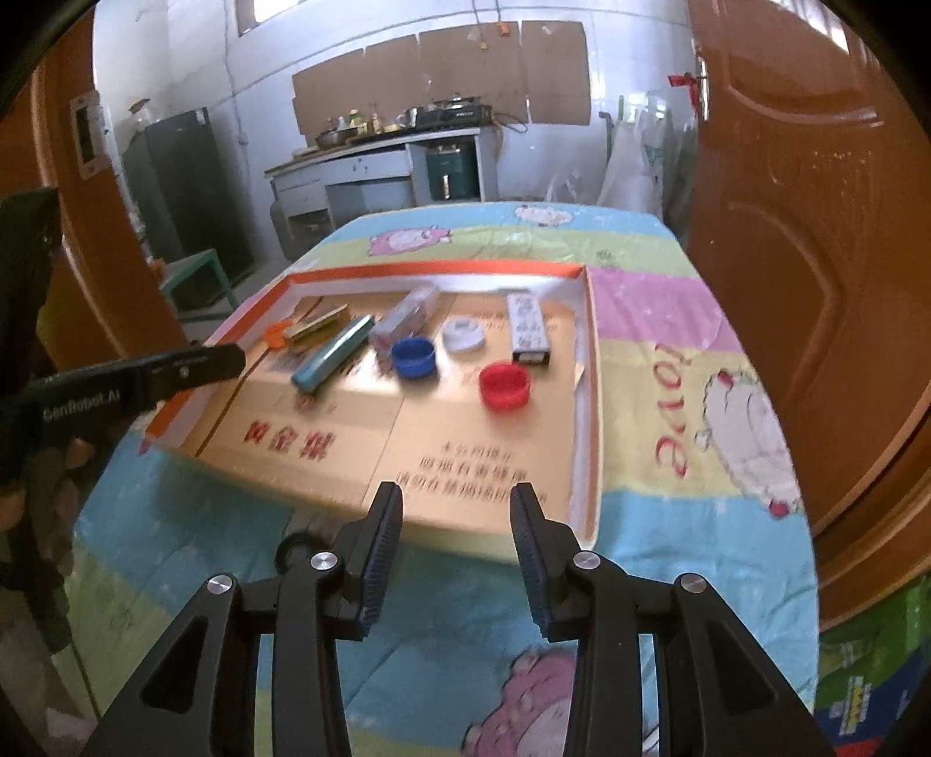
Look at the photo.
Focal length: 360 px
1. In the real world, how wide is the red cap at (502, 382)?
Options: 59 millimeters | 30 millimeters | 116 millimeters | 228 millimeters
30 millimeters
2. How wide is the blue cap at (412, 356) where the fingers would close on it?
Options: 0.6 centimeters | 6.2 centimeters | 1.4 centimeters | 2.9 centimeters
2.9 centimeters
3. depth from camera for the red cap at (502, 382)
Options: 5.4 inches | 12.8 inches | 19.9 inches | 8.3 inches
8.3 inches
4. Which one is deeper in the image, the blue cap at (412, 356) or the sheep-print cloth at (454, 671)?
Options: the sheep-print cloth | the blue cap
the blue cap
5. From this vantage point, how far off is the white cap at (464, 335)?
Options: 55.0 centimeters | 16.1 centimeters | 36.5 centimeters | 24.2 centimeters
24.2 centimeters
